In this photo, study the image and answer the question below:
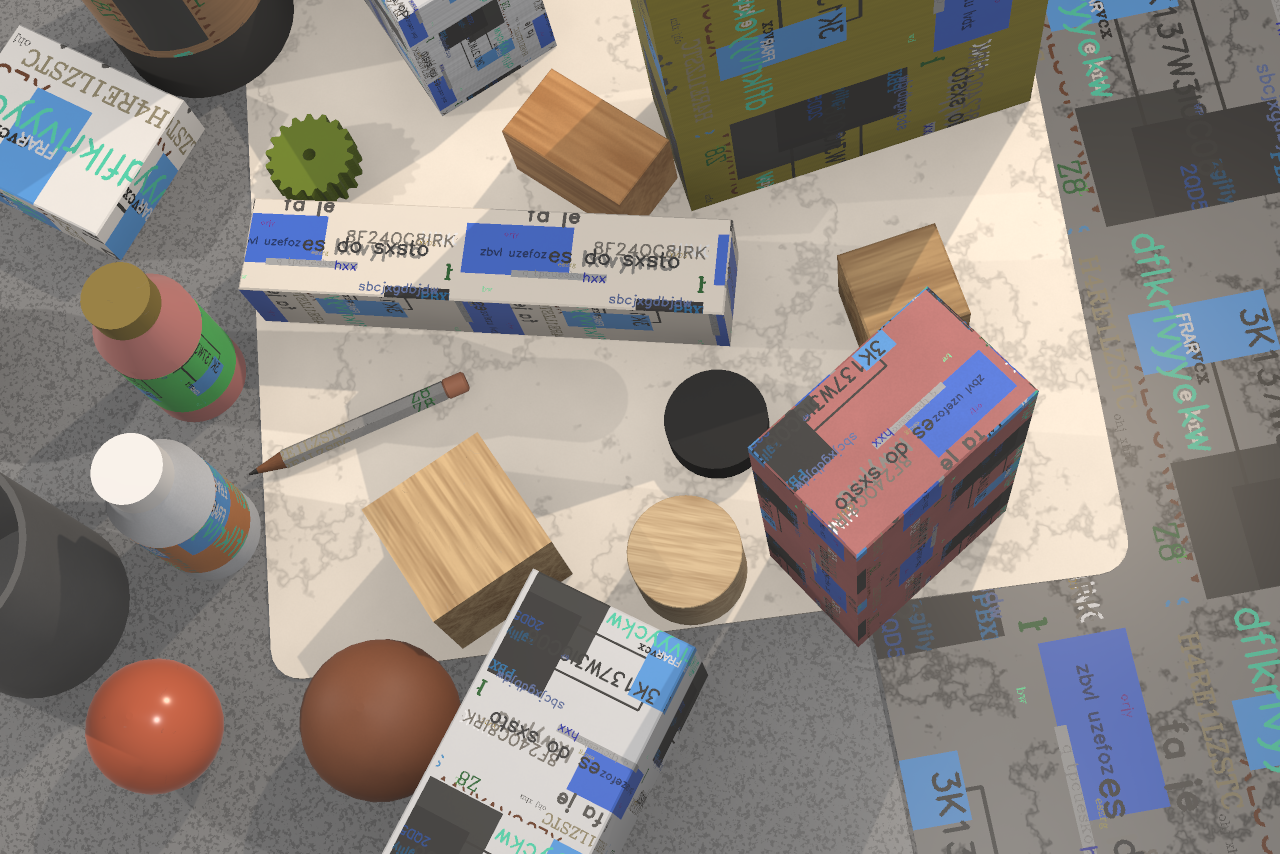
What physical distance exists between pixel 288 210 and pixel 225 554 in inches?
6.19

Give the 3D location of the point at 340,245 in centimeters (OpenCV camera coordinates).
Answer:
(-13.4, -8.1, 81.5)

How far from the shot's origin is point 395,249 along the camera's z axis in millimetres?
811

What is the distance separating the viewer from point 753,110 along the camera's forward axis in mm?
771

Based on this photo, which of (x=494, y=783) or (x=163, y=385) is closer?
(x=494, y=783)

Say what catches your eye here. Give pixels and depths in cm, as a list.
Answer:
- gear (314,160): 85.6 cm
- block (589,150): 81.5 cm

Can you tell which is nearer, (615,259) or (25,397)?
(615,259)

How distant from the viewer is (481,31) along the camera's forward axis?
83.3 centimetres

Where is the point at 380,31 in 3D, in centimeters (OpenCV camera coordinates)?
(-12.7, -19.4, 89.4)

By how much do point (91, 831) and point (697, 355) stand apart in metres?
0.337

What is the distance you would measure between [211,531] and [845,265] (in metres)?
0.292

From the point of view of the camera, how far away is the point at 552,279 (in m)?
0.798

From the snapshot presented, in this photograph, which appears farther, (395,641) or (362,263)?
(362,263)

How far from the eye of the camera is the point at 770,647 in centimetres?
78.0

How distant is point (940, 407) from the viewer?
0.634 m

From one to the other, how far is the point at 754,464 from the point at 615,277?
0.170 metres

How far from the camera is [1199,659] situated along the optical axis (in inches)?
57.32

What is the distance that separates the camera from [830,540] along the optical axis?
25.14 inches
